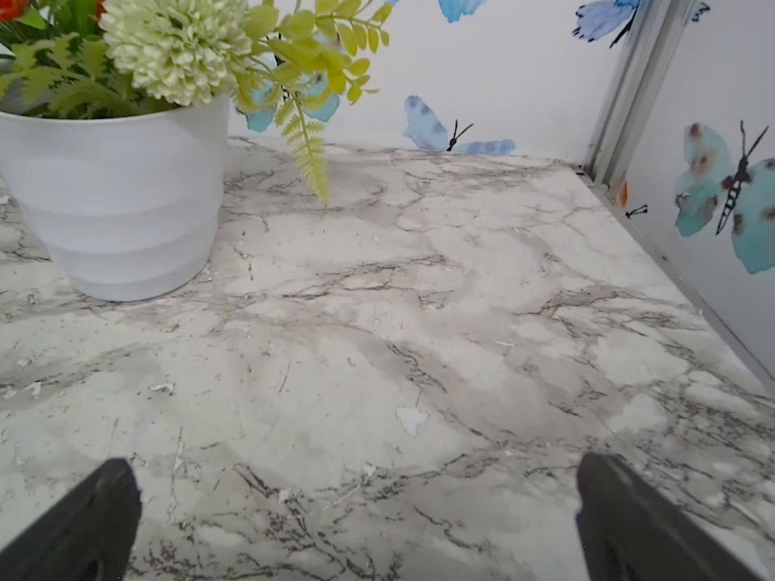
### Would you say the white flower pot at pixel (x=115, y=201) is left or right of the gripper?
left

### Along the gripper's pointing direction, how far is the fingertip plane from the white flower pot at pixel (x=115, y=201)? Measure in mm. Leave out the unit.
144

